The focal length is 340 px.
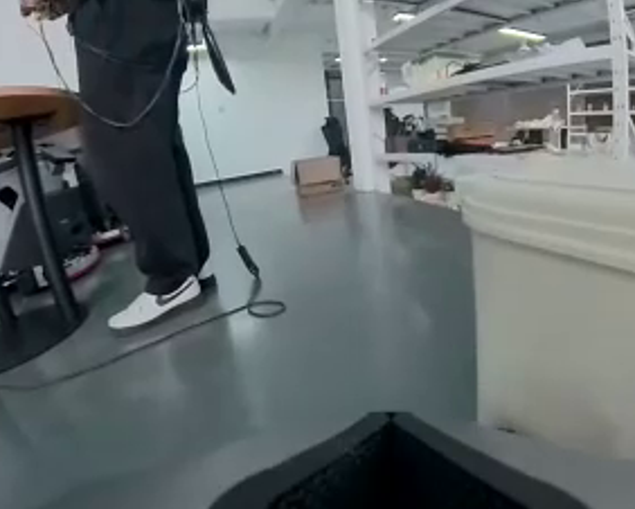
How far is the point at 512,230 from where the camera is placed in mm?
228

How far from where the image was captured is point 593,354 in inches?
7.52

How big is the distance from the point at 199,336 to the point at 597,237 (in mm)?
965

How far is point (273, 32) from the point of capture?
481.2 centimetres

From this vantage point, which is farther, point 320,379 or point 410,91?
point 410,91

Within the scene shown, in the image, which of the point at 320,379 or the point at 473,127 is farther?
the point at 473,127

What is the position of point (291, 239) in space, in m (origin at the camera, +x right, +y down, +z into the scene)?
(-0.134, -0.074, 1.756)

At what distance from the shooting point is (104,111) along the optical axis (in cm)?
86.6

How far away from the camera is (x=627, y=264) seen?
149mm

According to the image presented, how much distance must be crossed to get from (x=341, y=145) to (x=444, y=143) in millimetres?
3427

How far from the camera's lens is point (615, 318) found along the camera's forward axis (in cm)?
16.9

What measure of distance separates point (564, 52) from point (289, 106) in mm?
5122

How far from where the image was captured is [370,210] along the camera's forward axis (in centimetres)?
213.2

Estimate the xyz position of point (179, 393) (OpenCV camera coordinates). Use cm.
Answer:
(-31.4, 30.6, 72.7)

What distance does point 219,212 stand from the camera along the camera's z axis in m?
2.870

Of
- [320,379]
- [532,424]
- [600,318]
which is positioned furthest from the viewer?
[320,379]

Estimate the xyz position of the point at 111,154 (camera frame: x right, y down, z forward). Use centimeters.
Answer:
(-60.0, -28.0, 91.5)

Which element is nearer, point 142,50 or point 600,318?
point 600,318

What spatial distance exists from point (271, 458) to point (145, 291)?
772 mm

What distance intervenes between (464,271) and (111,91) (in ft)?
3.986

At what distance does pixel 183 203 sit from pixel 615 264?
1.108 m

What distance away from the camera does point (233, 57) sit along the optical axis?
505.7cm

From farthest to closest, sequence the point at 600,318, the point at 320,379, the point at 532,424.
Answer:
1. the point at 320,379
2. the point at 532,424
3. the point at 600,318
